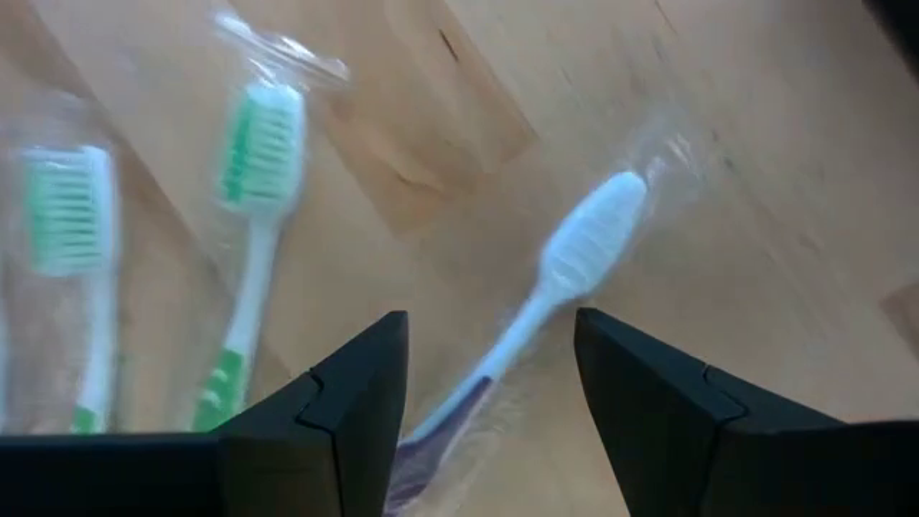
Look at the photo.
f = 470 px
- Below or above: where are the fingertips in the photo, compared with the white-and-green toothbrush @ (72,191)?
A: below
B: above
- A: below
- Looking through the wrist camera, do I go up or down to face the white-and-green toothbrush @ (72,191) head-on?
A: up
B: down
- A: up
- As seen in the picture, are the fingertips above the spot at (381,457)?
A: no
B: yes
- B: yes
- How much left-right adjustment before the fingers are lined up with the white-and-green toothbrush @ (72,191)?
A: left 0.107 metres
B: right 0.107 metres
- A: left 0.107 metres
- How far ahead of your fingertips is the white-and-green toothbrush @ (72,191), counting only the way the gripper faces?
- 0.018 metres.
